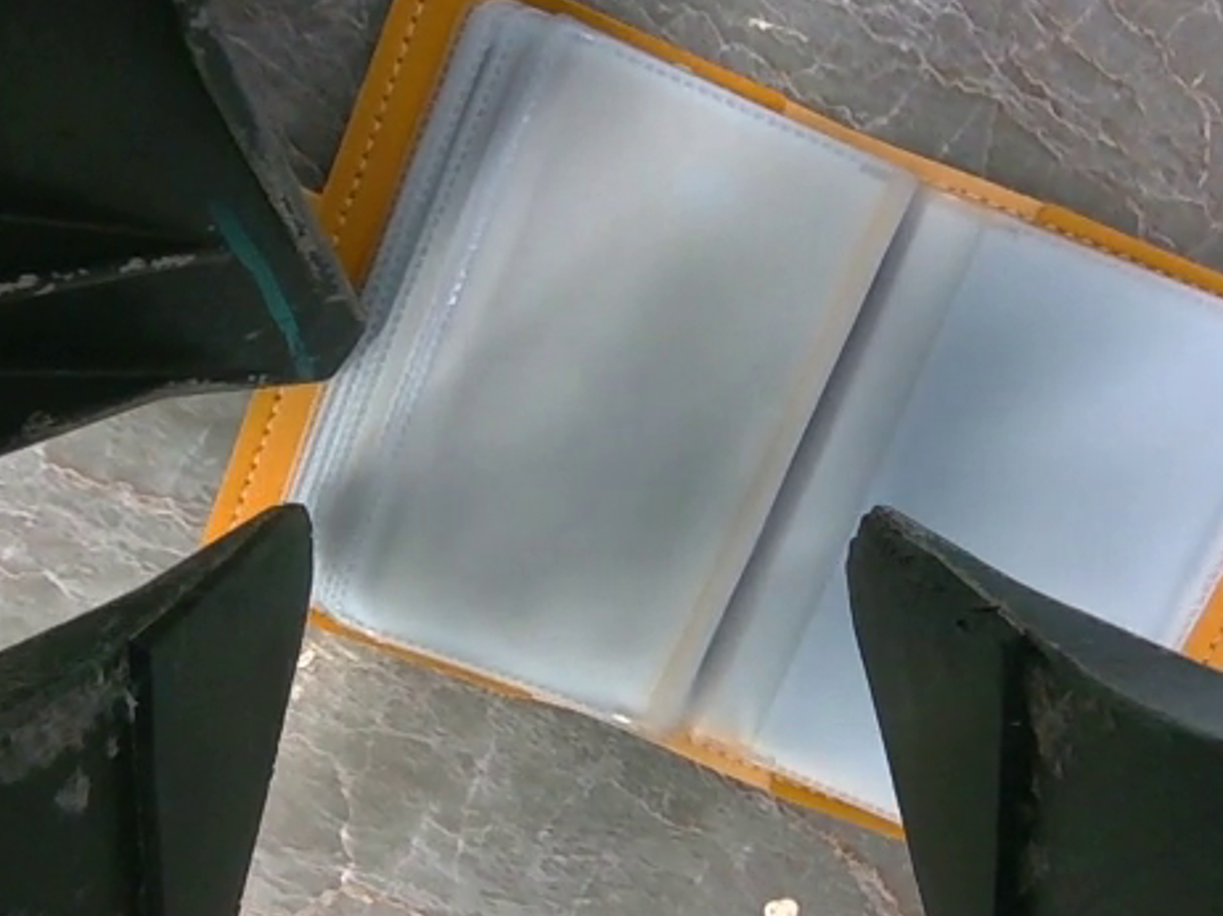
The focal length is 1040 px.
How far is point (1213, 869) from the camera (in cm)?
6.4
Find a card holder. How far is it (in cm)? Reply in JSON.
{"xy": [686, 324], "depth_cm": 15.4}
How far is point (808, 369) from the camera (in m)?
0.157
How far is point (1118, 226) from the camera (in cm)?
16.8
